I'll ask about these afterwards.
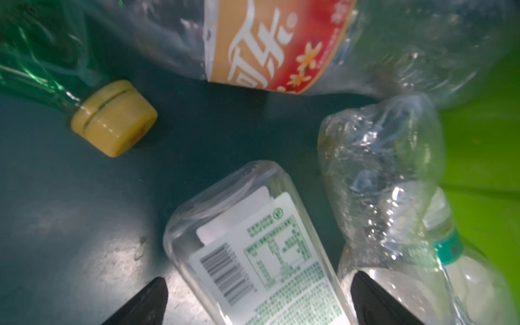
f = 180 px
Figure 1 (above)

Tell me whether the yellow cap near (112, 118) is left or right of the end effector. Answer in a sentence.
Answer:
I'd say left.
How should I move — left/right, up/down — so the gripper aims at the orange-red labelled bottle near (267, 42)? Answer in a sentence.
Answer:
0.4 centimetres to the right and 9.6 centimetres up should do it.
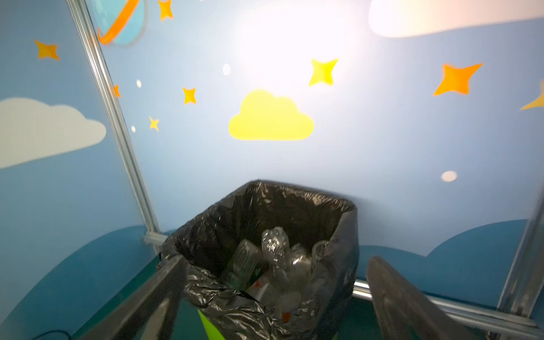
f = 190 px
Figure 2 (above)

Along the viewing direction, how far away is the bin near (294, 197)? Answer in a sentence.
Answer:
The depth is 48.9 centimetres.
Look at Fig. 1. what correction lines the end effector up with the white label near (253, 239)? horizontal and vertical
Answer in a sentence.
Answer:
Move 0.1 centimetres to the left and 2.3 centimetres up to align with the white label near (253, 239).
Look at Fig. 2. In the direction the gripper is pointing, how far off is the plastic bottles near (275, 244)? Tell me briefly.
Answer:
Estimated 26.4 centimetres.
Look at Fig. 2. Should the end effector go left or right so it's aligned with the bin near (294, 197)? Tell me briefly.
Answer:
From what I can see, right.
